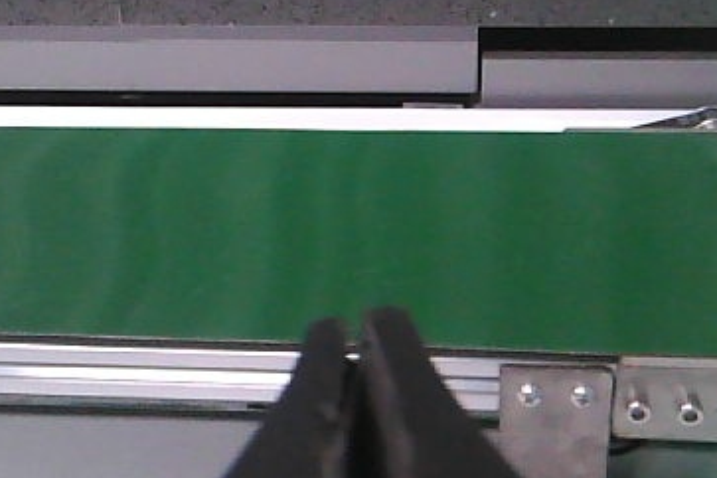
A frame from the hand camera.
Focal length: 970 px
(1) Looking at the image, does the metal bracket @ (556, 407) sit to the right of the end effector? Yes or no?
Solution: Yes.
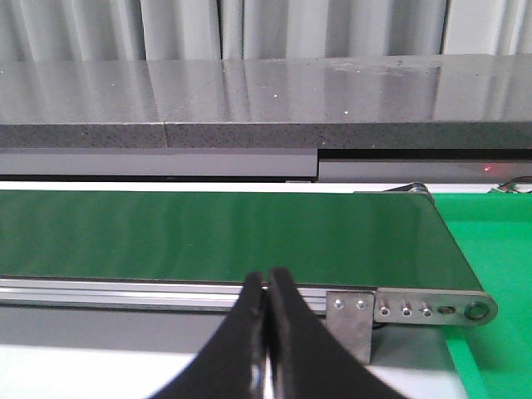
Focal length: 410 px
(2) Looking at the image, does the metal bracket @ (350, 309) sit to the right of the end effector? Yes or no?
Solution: Yes.
